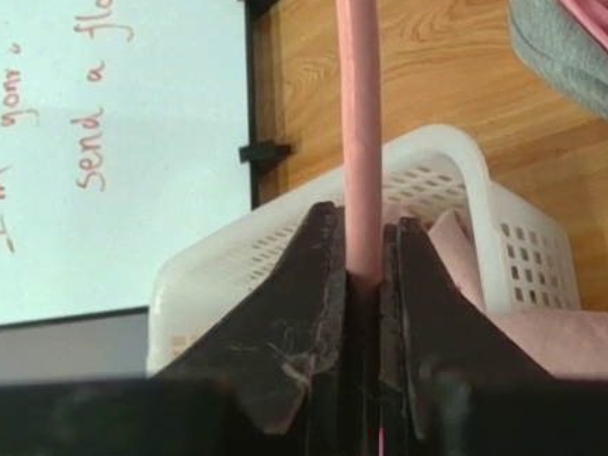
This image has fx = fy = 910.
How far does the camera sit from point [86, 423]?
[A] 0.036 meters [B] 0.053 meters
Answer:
[A]
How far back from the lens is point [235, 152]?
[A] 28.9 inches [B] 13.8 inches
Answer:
[A]
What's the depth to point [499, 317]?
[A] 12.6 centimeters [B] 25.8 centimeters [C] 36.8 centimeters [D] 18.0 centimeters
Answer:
[C]
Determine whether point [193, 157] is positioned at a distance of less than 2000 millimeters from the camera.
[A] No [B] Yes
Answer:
[B]
